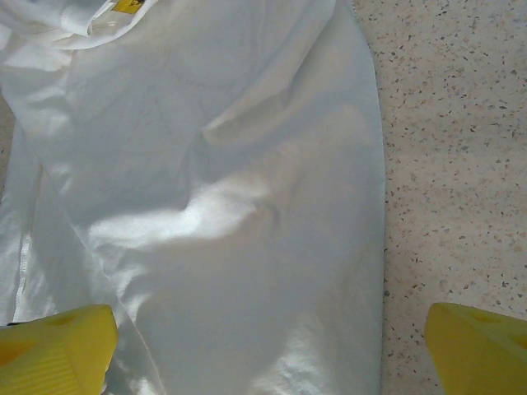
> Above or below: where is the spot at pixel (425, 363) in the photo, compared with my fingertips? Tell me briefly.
In the photo, the spot at pixel (425, 363) is below the fingertips.
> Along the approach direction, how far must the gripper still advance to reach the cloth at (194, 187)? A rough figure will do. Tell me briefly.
190mm or so.
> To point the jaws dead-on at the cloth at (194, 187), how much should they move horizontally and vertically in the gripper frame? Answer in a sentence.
Go 63mm to the left and 42mm down.
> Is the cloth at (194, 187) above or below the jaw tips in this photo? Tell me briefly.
The cloth at (194, 187) appears above the jaw tips in the photo.
